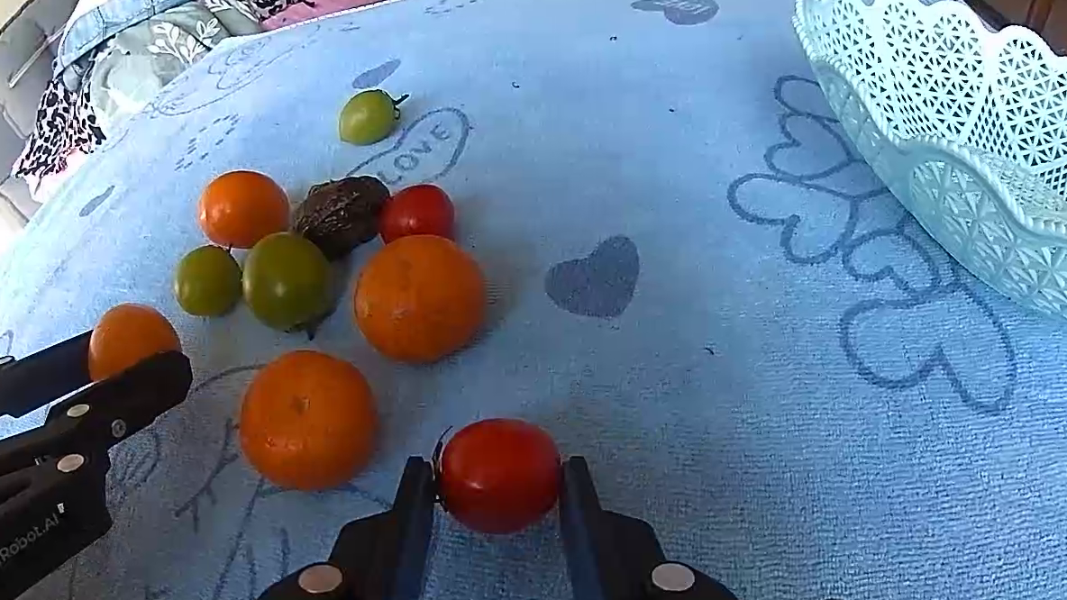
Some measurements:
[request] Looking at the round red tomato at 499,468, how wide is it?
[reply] 2.6 cm
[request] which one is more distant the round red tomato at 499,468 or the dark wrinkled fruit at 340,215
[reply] The dark wrinkled fruit
